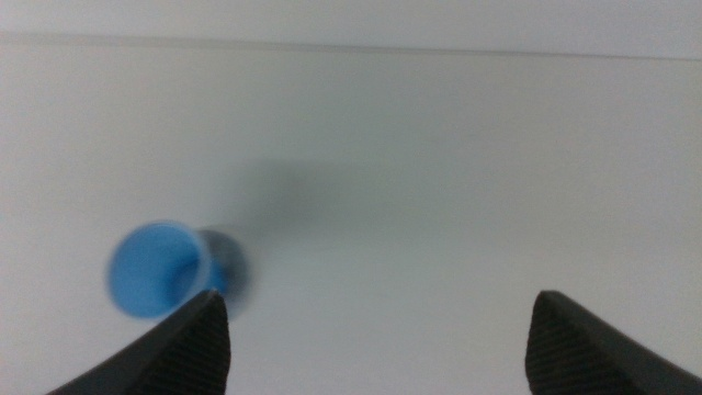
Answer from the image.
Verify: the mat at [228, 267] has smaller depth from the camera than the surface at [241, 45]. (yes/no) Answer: Yes.
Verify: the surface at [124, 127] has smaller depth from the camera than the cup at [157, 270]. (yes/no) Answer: No.
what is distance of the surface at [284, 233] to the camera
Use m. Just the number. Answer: 0.430
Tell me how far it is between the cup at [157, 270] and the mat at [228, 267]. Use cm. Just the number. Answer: 5.9
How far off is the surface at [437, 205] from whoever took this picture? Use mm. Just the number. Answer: 427
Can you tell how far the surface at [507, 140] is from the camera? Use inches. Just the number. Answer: 17.5
